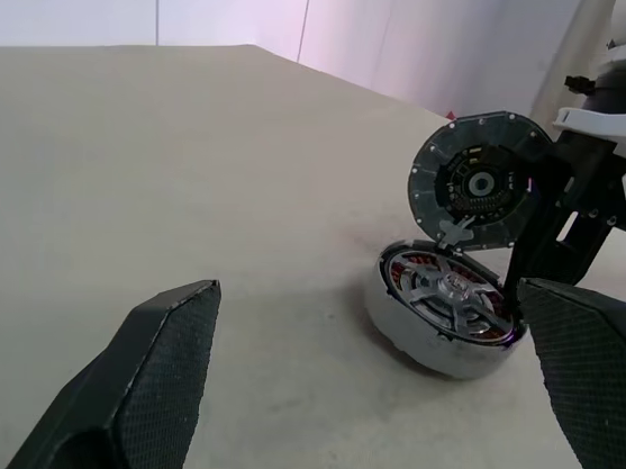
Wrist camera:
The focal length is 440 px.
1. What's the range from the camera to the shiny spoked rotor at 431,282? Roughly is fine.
10 in
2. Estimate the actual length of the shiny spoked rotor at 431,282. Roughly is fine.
3 in
